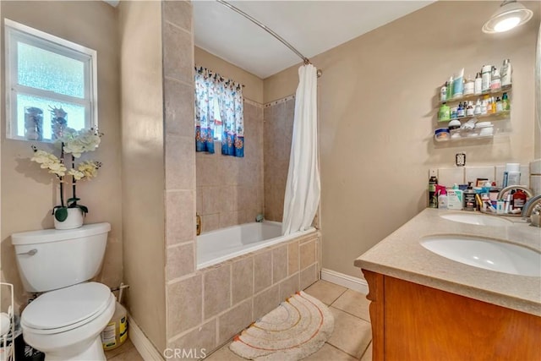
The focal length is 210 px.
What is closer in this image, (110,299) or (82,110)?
(110,299)

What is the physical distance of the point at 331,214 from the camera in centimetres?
221

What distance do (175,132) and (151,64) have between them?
458mm

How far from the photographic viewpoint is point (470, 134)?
146cm

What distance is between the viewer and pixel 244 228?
262cm

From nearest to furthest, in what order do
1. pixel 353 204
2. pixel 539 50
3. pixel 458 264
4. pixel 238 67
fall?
1. pixel 458 264
2. pixel 539 50
3. pixel 353 204
4. pixel 238 67

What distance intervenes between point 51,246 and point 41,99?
3.39 ft

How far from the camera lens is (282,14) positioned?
177 centimetres

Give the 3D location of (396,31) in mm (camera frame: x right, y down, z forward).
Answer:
(1085, -1286, 1797)

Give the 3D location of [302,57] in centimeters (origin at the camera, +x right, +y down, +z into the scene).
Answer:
(32, -125, 210)

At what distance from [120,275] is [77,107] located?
1.37 m

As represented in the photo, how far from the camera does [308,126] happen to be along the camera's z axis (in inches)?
83.1

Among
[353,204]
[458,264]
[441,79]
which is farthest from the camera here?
[353,204]

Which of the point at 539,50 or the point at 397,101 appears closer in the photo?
the point at 539,50

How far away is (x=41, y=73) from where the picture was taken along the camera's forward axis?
1487 millimetres

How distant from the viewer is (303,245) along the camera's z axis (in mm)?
2051

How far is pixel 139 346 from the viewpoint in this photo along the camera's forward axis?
1.35 meters

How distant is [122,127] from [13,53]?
71cm

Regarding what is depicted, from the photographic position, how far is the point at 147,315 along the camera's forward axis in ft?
4.23

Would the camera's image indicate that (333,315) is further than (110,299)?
Yes

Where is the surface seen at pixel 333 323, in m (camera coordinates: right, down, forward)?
(0.48, 1.08, 1.57)

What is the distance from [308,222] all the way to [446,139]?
4.40 feet

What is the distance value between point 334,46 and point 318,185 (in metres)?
1.45
